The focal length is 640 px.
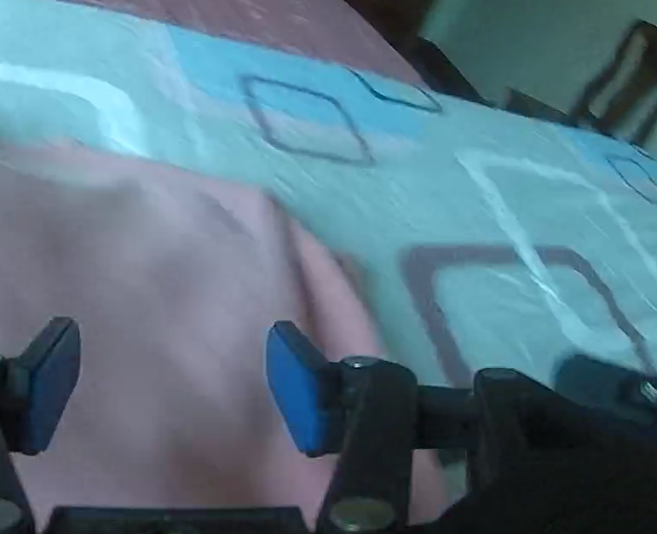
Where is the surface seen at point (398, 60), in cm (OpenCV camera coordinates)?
(17.2, -46.2, 140.3)

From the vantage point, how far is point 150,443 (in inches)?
8.35

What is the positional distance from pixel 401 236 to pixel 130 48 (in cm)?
25.3

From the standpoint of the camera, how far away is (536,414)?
0.312ft

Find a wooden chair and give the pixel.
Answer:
(636, 72)

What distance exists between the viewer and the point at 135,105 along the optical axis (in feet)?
1.33

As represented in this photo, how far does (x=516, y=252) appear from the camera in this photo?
0.51 metres

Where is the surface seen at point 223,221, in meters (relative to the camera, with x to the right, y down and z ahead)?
(-0.053, -0.023, 0.318)

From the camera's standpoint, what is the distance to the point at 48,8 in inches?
17.58

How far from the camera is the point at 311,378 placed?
115 millimetres

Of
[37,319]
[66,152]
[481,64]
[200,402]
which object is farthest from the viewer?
[481,64]

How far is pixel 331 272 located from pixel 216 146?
0.14 m

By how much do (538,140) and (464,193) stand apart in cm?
26.6

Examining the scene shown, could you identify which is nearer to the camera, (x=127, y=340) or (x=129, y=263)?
(x=127, y=340)

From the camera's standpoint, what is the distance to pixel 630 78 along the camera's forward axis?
2361mm

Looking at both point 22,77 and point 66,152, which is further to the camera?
point 22,77

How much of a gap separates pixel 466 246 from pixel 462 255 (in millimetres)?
13

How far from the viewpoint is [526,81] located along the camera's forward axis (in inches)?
115.79

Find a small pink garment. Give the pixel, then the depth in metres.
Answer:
(57,269), 0.234 metres

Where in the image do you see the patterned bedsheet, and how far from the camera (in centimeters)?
(364, 82), 62.5 centimeters
